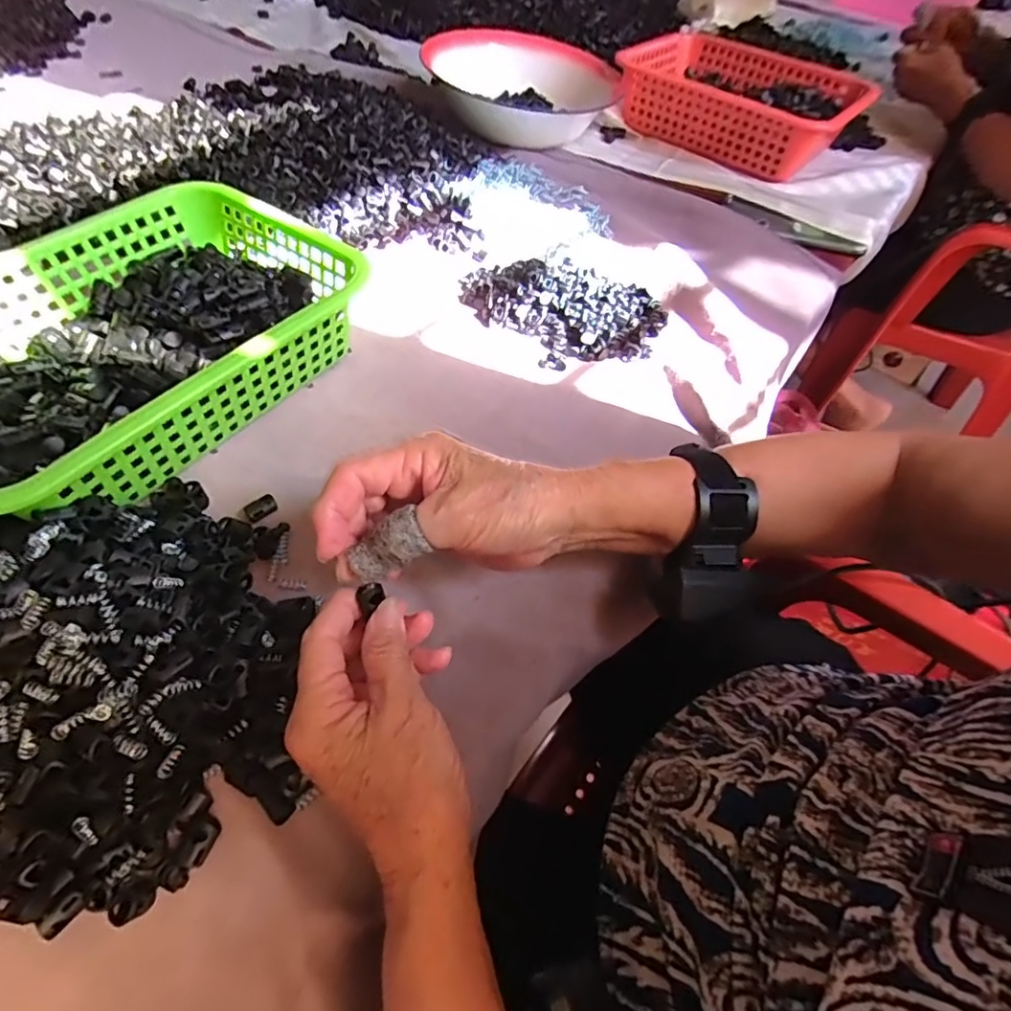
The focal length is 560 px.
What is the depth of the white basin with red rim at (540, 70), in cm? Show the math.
Edge pixels: (420, 52), (620, 97)
True size ≈ 26.6 cm
Size in the image = √((620 − 420)² + (97 − 52)²) = 205 px
Depth = focal length × true size ÷ size in the image = 560 × 26.6 ÷ 205 = 72.7 cm
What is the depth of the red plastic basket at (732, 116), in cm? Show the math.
Edge pixels: (614, 57), (849, 123)
True size ≈ 33.7 cm
Size in the image = √((849 − 614)² + (123 − 57)²) = 244 px
Depth = focal length × true size ÷ size in the image = 560 × 33.7 ÷ 244 = 77.3 cm
